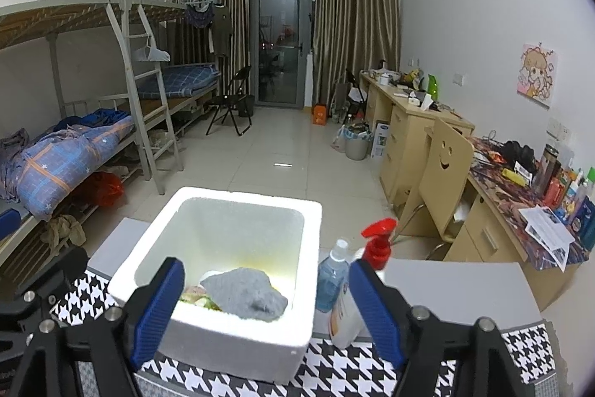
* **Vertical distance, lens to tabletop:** 33.9cm
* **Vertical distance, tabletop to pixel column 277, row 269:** 5.8cm
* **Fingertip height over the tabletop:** 23.4cm
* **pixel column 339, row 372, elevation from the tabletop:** 0.0cm
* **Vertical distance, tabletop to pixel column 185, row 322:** 16.0cm
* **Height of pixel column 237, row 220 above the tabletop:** 13.2cm
